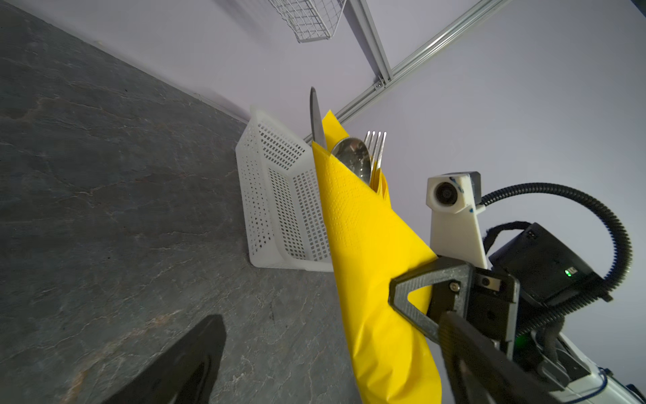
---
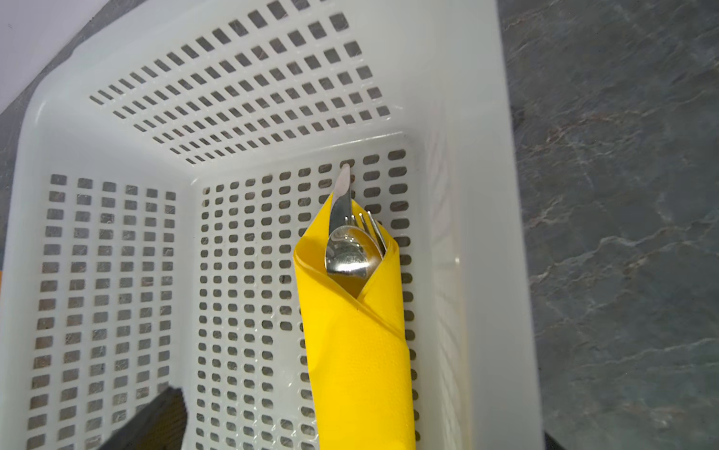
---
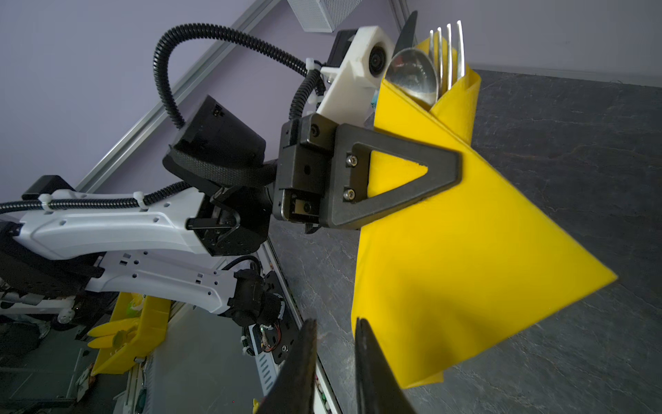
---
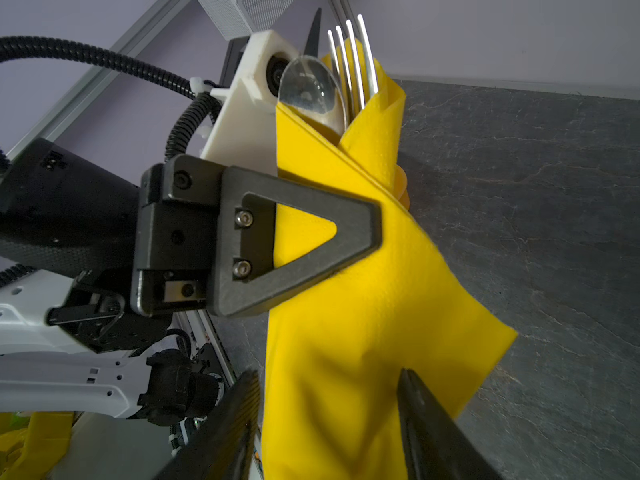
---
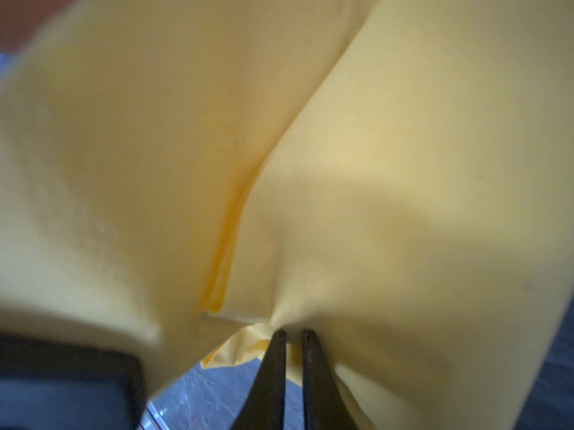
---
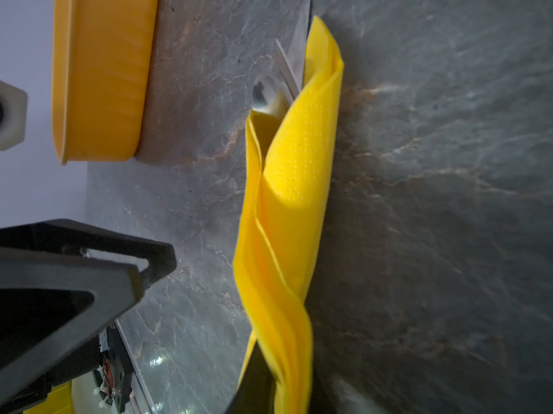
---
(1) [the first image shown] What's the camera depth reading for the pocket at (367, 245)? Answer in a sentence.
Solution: The distance from the camera to the pocket at (367, 245) is 5.7 inches.
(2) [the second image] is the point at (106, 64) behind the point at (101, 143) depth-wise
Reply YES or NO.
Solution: NO.
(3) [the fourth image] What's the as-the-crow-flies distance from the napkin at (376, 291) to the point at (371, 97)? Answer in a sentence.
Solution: The 3D distance between the napkin at (376, 291) and the point at (371, 97) comes to 2.7 inches.
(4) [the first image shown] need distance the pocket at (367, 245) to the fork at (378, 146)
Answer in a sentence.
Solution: The estimated distance from the fork at (378, 146) to the pocket at (367, 245) is 2.4 inches.
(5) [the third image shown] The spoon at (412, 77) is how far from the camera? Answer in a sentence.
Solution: From where the picture was taken, the spoon at (412, 77) is about 5.4 inches away.
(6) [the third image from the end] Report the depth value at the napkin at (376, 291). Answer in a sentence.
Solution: The camera is separated from the napkin at (376, 291) by 3.7 inches.
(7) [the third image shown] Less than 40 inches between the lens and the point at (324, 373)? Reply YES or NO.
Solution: YES.
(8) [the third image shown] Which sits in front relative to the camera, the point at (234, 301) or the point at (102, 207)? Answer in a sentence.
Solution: In the comparison between the point at (234, 301) and the point at (102, 207), the closer to the camera is the point at (102, 207).
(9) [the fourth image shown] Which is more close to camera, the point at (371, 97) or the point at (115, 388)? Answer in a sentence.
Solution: Looking at the point at (371, 97) and the point at (115, 388), what sits nearer the lens is the point at (371, 97).
